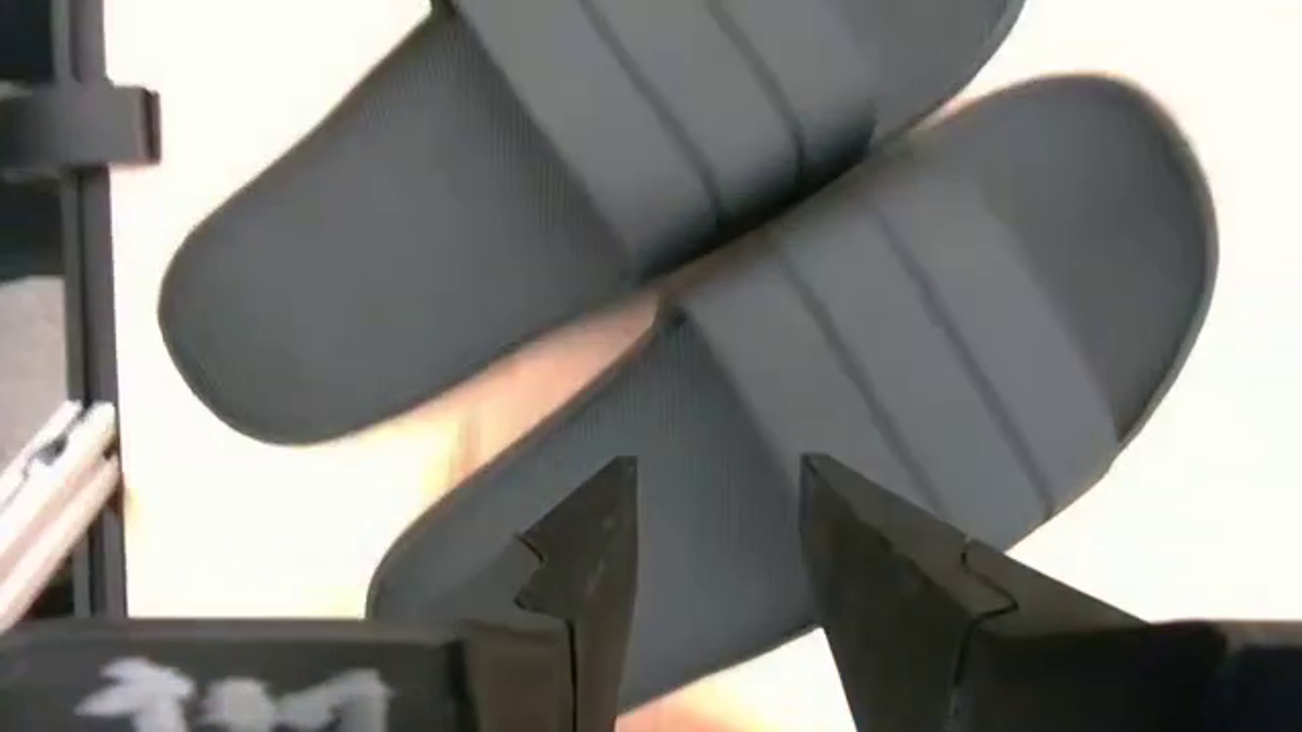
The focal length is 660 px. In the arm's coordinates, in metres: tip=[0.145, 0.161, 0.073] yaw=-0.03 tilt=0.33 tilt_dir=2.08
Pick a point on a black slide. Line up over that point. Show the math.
Black slide: at (428, 281)
Where the gripper would land: (740, 411)
Gap right in the picture ≈ -0.082 m
Gap up in the picture ≈ 0.036 m
Picture right, in the arm's axes = (cos(yaw), sin(yaw)) = (cos(-0.03), sin(-0.03)) = (1.000, -0.030)
Picture up, in the arm's axes = (-sin(yaw), cos(yaw)) = (0.030, 1.000)
Move = gap right * picture right + gap up * picture up = -0.082 * (1.000, -0.030) + 0.036 * (0.030, 1.000) = (-0.081, 0.038) m
Goal = tip + move = (0.145, 0.161) + (-0.081, 0.038) = (0.064, 0.199) m
Distance to move = sqrt((-0.081)^2 + 0.038^2) = 0.089 m
Lined up already (within 0.02 m)? 0.089 >= 0.02, so no
